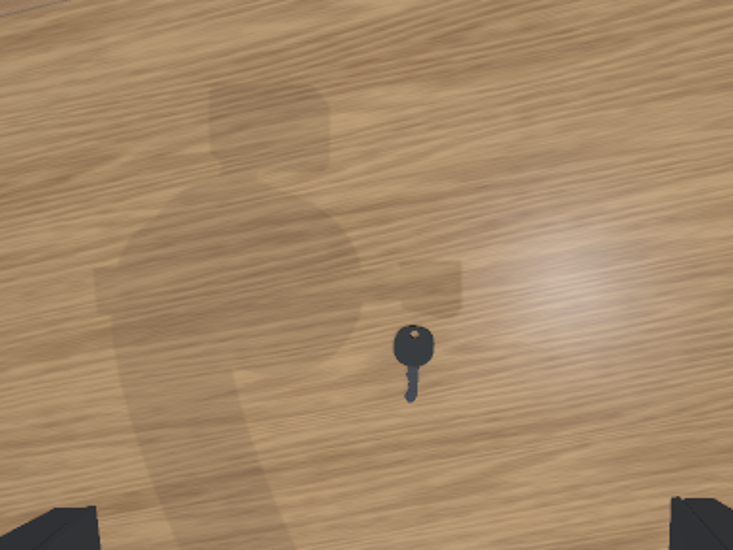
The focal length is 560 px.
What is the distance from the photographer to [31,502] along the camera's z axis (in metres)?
0.305

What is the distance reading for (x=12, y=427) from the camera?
30.2 cm

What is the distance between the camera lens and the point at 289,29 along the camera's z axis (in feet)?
0.864

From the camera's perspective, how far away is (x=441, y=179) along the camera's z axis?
259mm

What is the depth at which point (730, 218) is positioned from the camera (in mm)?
241

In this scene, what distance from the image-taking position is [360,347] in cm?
27.2

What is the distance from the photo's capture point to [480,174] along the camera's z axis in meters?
0.256
